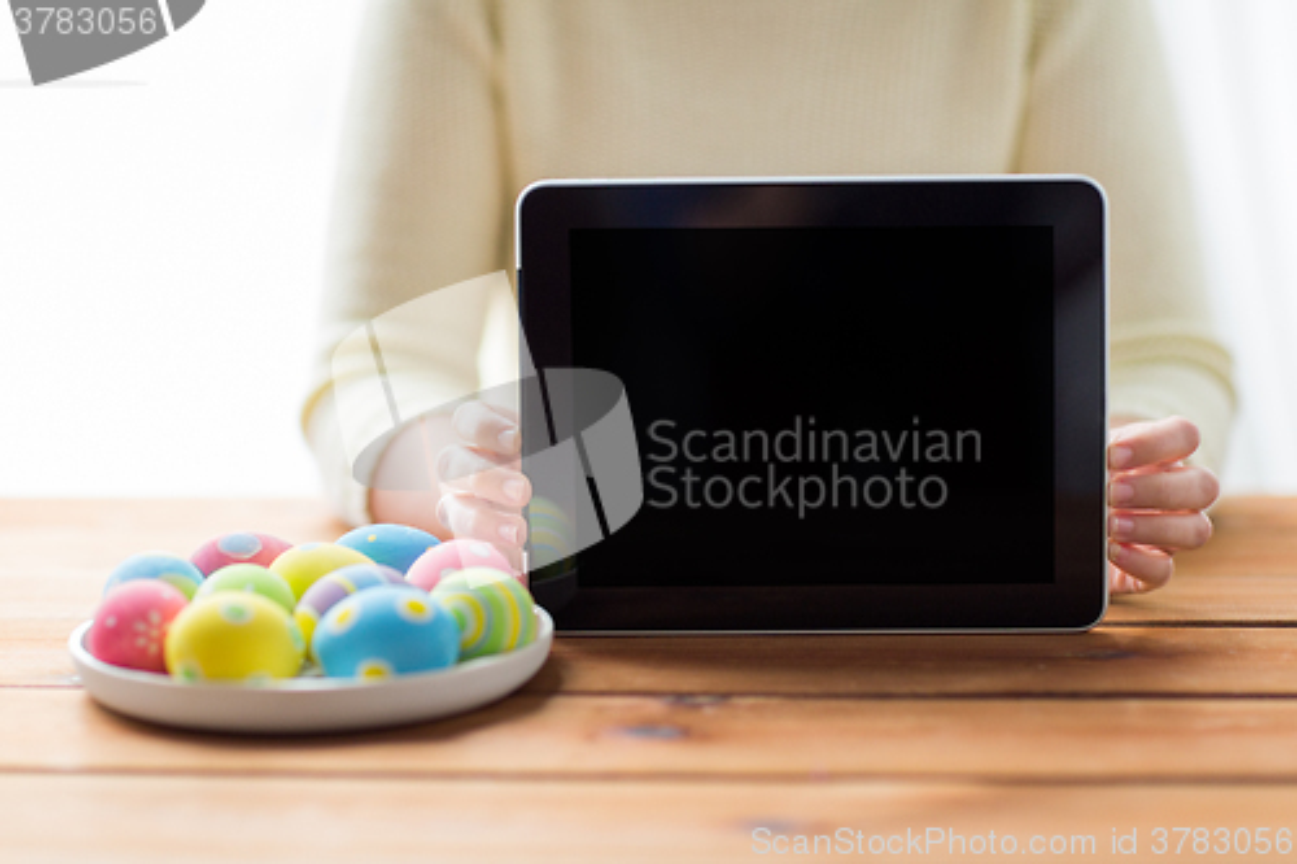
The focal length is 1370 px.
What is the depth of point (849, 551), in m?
0.63
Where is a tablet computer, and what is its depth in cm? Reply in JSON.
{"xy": [828, 400], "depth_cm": 62.4}
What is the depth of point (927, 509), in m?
0.63
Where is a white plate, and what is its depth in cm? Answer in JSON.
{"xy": [307, 691], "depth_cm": 49.2}
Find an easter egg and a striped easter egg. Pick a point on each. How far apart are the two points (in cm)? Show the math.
Easter egg: pixel (385, 634), depth: about 50.6 cm
Striped easter egg: pixel (341, 592), depth: about 54.9 cm
Offset across the image: about 2.8 cm
Depth offset = 54.9 - 50.6 = 4.3 cm
Straight-line distance = sqrt(offset across the image^2 + depth offset^2) = sqrt(2.8^2 + 4.3^2) = 5.1 cm
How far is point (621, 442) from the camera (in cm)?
62.7
